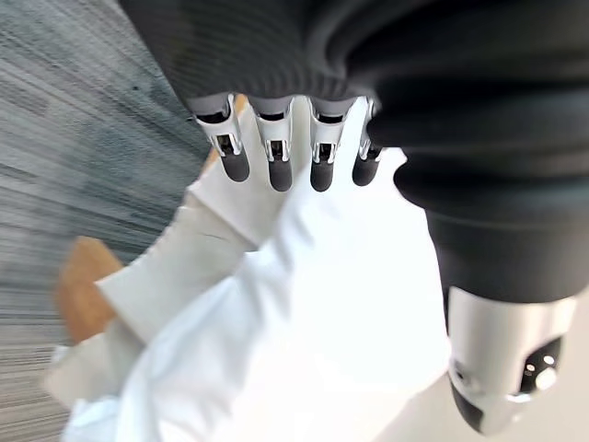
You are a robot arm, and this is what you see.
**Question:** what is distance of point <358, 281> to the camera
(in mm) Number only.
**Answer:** 221

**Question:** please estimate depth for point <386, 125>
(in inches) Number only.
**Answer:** 2.6

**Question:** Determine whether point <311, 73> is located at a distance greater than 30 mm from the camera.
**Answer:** yes

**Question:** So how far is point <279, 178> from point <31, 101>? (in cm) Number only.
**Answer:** 55.5

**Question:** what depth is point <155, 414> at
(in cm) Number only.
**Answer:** 25.5

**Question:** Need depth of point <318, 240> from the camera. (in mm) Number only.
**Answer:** 216

